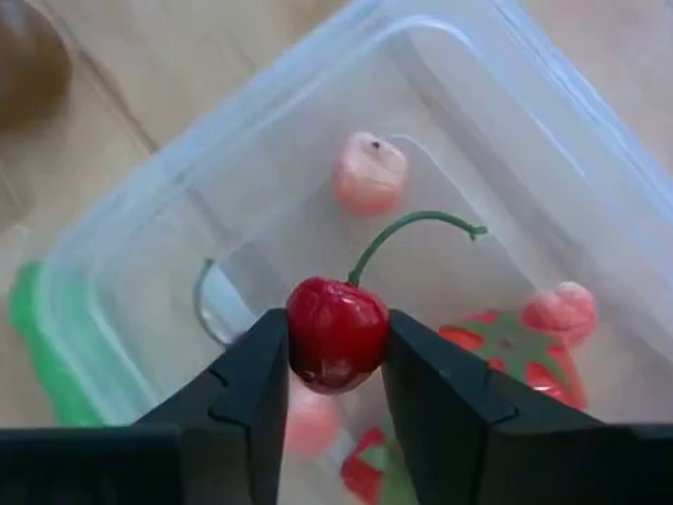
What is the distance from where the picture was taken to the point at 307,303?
0.098 m

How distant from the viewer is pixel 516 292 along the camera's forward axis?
200mm

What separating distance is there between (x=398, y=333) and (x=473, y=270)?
11.6 centimetres

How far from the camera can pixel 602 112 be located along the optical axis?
203 mm

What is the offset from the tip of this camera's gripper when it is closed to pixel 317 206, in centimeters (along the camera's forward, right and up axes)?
(9.1, -1.1, 3.9)

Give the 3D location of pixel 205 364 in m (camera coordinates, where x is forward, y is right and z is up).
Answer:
(0.198, -0.058, -0.049)

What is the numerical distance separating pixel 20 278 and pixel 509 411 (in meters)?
0.218

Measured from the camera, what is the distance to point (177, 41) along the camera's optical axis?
8.06 inches

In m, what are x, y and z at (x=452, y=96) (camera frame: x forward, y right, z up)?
(0.203, 0.050, 0.068)

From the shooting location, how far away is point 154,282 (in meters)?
0.199

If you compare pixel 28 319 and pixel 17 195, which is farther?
pixel 17 195

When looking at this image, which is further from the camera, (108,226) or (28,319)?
(108,226)

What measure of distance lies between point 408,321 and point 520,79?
0.497ft

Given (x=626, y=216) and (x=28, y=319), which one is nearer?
(x=28, y=319)

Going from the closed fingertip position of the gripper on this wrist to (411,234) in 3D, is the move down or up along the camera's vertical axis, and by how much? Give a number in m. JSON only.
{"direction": "up", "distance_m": 0.026}

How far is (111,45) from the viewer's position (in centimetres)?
20.5

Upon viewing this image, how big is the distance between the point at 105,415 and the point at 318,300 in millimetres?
129

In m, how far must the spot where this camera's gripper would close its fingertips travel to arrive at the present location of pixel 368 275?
0.091

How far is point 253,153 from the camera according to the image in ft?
0.662

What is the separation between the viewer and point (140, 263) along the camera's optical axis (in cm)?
20.0

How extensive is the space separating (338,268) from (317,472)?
0.290 ft

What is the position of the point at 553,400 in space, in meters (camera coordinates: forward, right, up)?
(0.067, 0.031, -0.021)

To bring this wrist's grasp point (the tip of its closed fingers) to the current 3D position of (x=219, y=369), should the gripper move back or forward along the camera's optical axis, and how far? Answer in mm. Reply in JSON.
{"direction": "back", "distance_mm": 37}

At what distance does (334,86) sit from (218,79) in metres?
0.053

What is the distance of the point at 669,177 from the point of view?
202 mm
